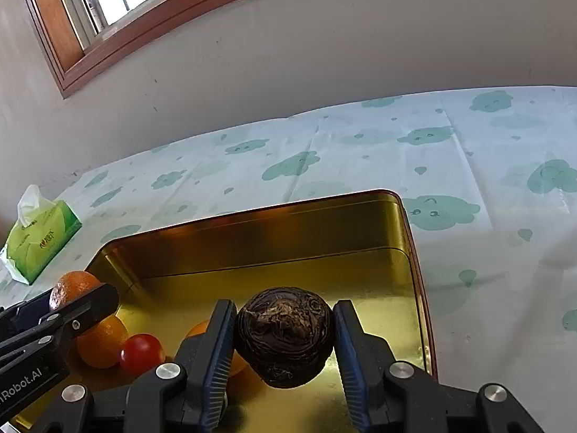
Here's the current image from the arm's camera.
Pushing the dark wrinkled fruit located at x=284, y=326 to the green tissue pack moves it, in depth from the camera, farther
In this shot, the vertical image direction of the dark wrinkled fruit located at x=284, y=326 with respect to the green tissue pack is down.
To reach the green tissue pack, the dark wrinkled fruit located at x=284, y=326 would have to move horizontally in the image, toward the left.
